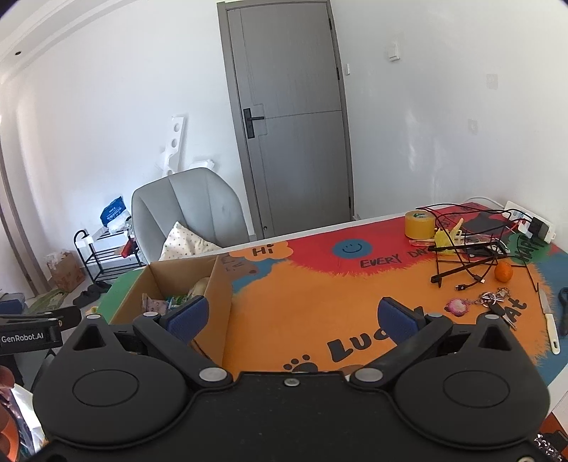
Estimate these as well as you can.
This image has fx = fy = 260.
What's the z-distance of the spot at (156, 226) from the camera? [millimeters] 928 mm
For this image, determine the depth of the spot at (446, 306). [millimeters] 387 mm
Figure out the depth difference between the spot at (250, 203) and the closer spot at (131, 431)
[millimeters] 2034 mm
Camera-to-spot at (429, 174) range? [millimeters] 1064 mm
